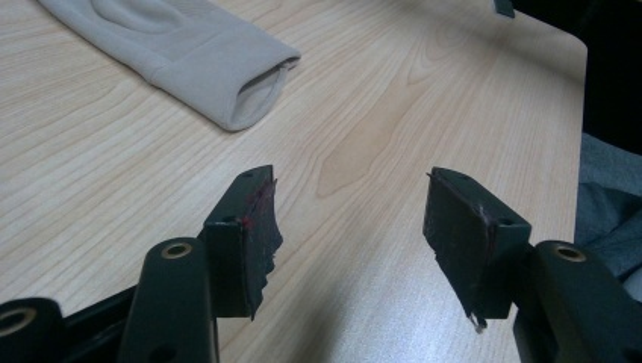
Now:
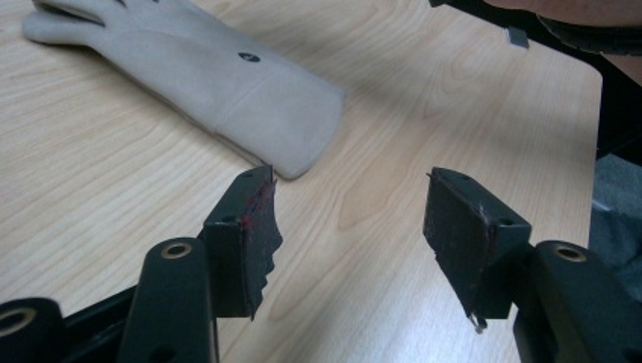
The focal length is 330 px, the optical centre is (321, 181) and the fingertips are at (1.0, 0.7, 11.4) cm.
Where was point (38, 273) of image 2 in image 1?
out of view
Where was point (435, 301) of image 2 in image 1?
[420, 271]
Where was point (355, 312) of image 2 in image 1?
[334, 283]
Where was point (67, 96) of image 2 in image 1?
[8, 53]
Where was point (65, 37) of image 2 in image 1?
out of view
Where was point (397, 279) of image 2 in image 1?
[380, 248]
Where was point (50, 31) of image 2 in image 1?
out of view
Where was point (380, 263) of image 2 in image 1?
[362, 232]
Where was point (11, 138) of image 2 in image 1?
out of view
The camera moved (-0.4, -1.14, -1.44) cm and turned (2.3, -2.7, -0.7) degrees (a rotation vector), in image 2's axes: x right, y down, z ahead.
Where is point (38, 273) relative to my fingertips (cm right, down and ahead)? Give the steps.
In image 1: out of view, so can't triangulate
Estimated depth: about 13.9 cm
Right of the camera = (x - centre x) * depth / focal length = (38 - 321) * 13.9 / 330 = -11.9 cm
Down from the camera = (y - centre y) * depth / focal length = (273 - 181) * 13.9 / 330 = 3.9 cm
From the fingertips = (right, down, depth) - fingertips = (-11.9, 3.9, 13.9) - (1.0, 0.7, 11.4) = (-12.9, 3.2, 2.5) cm
If I closed now, would that point be between the fingertips? no
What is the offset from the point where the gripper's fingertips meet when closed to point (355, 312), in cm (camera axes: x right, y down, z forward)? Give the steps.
In image 1: (334, 283)
Lens distortion: small
Without the rotation = (334, 283) rotated by (-2.3, 2.7, 0.7) degrees = (349, 298)
Disparity in y = 298 - 312 = -14 px
Pixels from centre = 298 - 181 = 117 px
Depth = (focal length * move down - pixels from centre * move ahead) / disparity = (330 * (-1.14) - 117 * (-1.44)) / (-14) = (-376.2 - (-168.48)) / (-14) = -207.72 / (-14) = 14.8 cm
Right of the camera = (x - centre x) * depth / focal length = (355 - 321) * 14.8 / 330 = 1.5 cm
Down from the camera = (y - centre y) * depth / focal length = (312 - 181) * 14.8 / 330 = 5.9 cm
From the fingertips = (right, down, depth) - fingertips = (1.5, 5.9, 14.8) - (1.0, 0.7, 11.4) = (0.5, 5.2, 3.4) cm
If I closed now, would that point be between the fingertips? no
